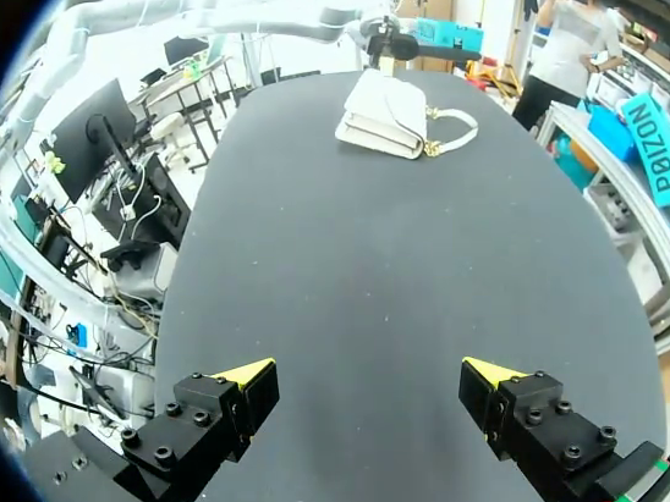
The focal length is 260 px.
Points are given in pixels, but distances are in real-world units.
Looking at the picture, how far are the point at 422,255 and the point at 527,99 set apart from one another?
5.517ft

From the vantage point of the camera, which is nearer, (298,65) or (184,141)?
(184,141)

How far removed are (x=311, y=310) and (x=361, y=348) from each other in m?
0.06

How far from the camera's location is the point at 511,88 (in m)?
2.32

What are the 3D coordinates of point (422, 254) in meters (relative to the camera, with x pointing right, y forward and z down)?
(0.097, 0.276, 0.004)

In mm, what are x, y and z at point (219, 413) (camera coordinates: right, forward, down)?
(-38, 63, 49)

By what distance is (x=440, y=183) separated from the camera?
34.0cm

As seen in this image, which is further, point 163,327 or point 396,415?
point 163,327

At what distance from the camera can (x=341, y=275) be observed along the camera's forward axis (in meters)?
0.27

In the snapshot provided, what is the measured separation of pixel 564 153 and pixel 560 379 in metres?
2.12

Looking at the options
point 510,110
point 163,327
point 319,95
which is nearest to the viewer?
point 163,327

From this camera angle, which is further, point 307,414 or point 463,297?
point 463,297

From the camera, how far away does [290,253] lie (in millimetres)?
297

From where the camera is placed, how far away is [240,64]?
7.658 feet

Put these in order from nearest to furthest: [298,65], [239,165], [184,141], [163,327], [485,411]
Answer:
[485,411], [163,327], [239,165], [184,141], [298,65]

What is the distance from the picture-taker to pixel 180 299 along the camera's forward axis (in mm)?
280

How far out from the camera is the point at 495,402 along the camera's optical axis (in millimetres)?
64

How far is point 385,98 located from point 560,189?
350 millimetres

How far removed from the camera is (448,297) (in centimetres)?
24.3

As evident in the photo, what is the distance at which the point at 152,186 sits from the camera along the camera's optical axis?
105.3 centimetres

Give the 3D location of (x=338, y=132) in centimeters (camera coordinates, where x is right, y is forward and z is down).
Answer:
(0.1, 37.9, -18.7)

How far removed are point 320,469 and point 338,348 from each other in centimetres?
11.8

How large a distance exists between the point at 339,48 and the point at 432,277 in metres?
2.93
